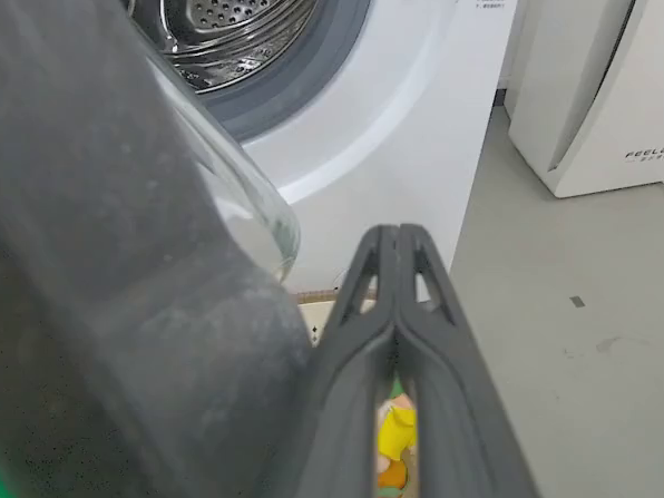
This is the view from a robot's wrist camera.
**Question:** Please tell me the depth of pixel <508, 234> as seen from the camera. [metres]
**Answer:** That's 0.895 metres.

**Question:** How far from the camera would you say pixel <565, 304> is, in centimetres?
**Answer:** 79.5 centimetres.

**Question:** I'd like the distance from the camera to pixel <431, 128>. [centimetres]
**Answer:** Somewhere near 53.2 centimetres.

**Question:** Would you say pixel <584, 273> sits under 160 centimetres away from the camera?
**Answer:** Yes

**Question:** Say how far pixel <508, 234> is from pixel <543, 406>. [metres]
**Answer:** I'd say 0.310 metres.

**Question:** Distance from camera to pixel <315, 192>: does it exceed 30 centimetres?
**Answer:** Yes

